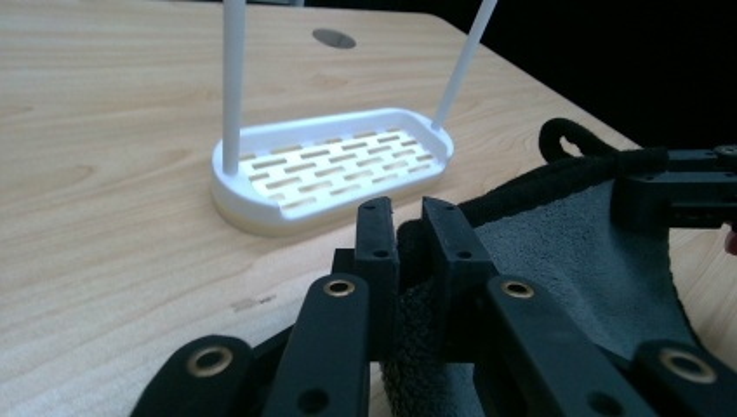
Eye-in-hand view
Question: what is distance of the surface at (122, 367) to the camera
(Unit: cm) Round it. Leave out the unit.
Answer: 14

Question: what depth is the surface at (171, 65) at
(Unit: cm) Round it. Leave out the unit.
Answer: 29

Question: Camera distance of the surface at (40, 292), in cm? Round it. Leave out the unit.
Answer: 15

Question: How far into the scene is the surface at (491, 223), counting from the camera, in cm? Round it. Leave out the unit.
Answer: 12

Question: Find the distance between the surface at (42, 374) and the camera. (Unit: cm) Round it. Leave out the unit.
Answer: 13

